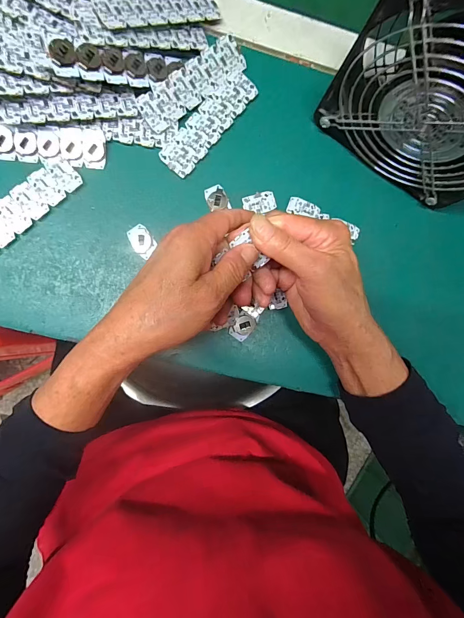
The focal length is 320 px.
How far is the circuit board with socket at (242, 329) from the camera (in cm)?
28.9
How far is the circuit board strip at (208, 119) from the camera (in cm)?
28.7
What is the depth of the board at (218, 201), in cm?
28.8
